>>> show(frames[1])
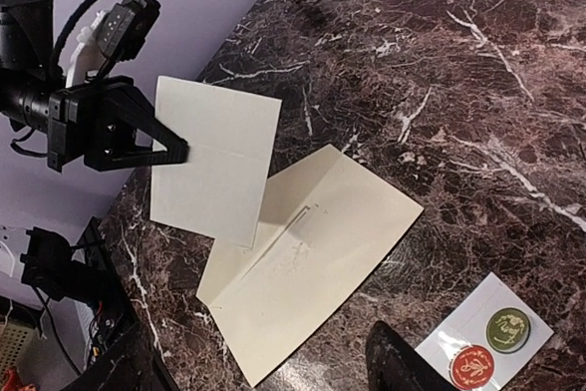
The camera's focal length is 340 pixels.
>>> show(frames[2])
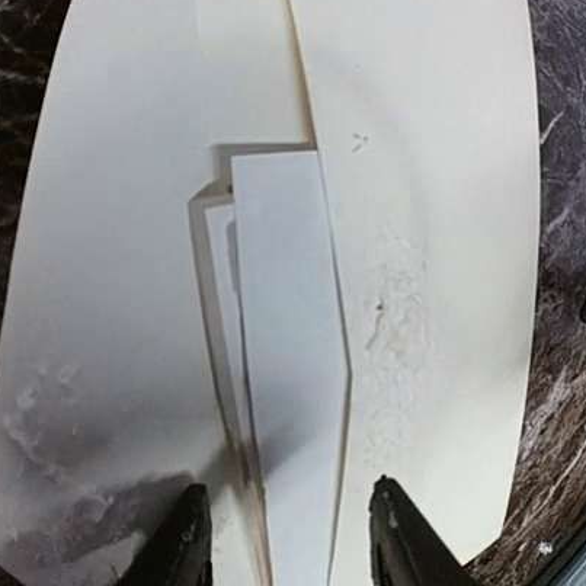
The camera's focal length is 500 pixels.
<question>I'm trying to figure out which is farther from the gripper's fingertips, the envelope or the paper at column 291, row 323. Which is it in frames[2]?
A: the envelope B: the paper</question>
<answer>A</answer>
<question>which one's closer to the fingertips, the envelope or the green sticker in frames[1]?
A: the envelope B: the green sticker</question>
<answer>B</answer>
